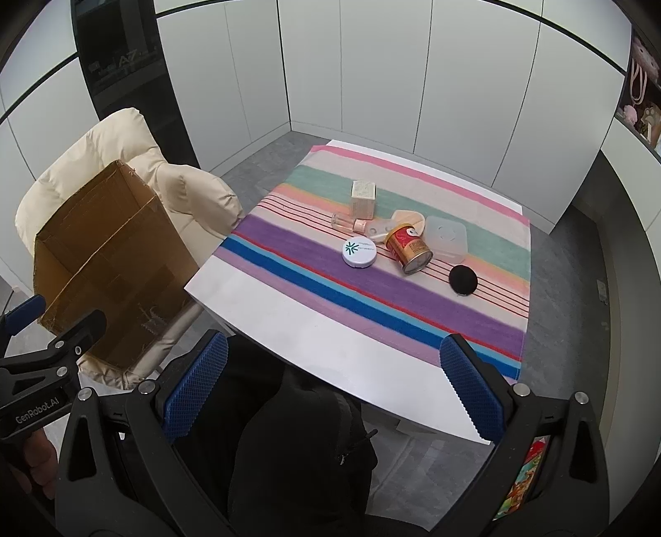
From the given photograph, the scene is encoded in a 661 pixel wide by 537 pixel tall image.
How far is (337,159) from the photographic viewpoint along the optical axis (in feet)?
1.94

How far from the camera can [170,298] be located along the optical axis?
0.39m

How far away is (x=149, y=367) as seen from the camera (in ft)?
1.27

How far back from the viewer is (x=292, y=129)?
1626 mm

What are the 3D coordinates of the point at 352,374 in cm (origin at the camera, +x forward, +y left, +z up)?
(32.0, -2.9, -14.1)

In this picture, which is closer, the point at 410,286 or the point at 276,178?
the point at 410,286

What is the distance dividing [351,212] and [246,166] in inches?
47.05

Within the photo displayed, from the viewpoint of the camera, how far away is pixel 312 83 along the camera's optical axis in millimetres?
1246

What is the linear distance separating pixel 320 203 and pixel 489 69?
1011 millimetres

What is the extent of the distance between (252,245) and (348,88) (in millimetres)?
1216

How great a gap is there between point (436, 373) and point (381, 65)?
4.328 feet

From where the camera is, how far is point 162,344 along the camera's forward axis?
41.2cm

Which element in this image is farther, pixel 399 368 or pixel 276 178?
pixel 276 178

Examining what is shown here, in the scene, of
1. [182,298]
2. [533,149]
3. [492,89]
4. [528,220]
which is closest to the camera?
[182,298]

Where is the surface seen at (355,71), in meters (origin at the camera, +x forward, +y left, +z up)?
(1.056, -0.130, 1.039)

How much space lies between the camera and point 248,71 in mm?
1062

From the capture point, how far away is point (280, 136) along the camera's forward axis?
158.3 cm

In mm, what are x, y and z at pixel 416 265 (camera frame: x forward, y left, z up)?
(386, -136, 4)

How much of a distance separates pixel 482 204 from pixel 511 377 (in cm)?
38.0

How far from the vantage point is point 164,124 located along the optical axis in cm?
86.9

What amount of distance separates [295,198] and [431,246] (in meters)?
0.29

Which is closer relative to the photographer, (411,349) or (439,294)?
(411,349)

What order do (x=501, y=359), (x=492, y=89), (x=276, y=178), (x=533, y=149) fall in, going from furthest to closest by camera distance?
(x=276, y=178)
(x=533, y=149)
(x=492, y=89)
(x=501, y=359)
